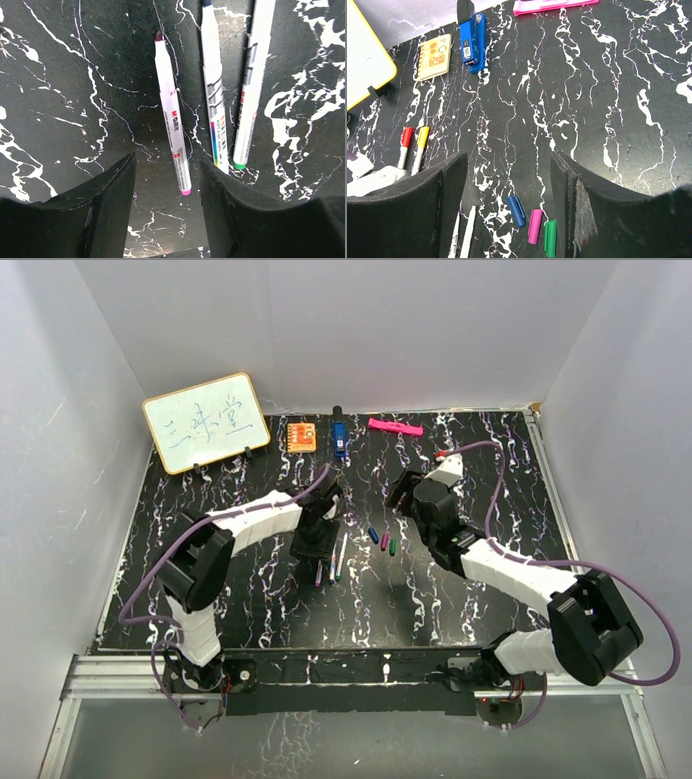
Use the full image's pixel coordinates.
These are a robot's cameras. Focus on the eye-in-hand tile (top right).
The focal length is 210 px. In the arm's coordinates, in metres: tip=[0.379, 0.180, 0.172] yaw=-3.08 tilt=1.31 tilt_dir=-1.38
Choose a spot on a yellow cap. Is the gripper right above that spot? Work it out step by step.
Yellow cap: at (420, 141)
Going straight down, the gripper lands at: (560, 184)
Offset right in the image ≈ -0.249 m
Offset up in the image ≈ 0.092 m
Image right, in the arm's axes = (cos(yaw), sin(yaw)) = (cos(-3.08), sin(-3.08)) = (-0.998, -0.062)
Image up, in the arm's axes = (-sin(yaw), cos(yaw)) = (0.062, -0.998)
Move = offset right × image right + offset up × image up = -0.249 × (-0.998, -0.062) + 0.092 × (0.062, -0.998) = (0.254, -0.076) m
Target = tip + move = (0.379, 0.180) + (0.254, -0.076) = (0.633, 0.104) m
Length of the move = √(0.254² + (-0.076)²) = 0.265 m
Lined up (within 0.02 m)? 0.265 ≥ 0.02, so no
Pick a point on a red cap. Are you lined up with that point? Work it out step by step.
Red cap: at (405, 144)
Going straight down, the gripper lands at: (560, 184)
Offset right in the image ≈ -0.289 m
Offset up in the image ≈ 0.092 m
Image right, in the arm's axes = (cos(yaw), sin(yaw)) = (cos(-3.08), sin(-3.08)) = (-0.998, -0.062)
Image up, in the arm's axes = (-sin(yaw), cos(yaw)) = (0.062, -0.998)
Move = offset right × image right + offset up × image up = -0.289 × (-0.998, -0.062) + 0.092 × (0.062, -0.998) = (0.294, -0.074) m
Target = tip + move = (0.379, 0.180) + (0.294, -0.074) = (0.673, 0.106) m
Length of the move = √(0.294² + (-0.074)²) = 0.303 m
Lined up (within 0.02 m)? 0.303 ≥ 0.02, so no
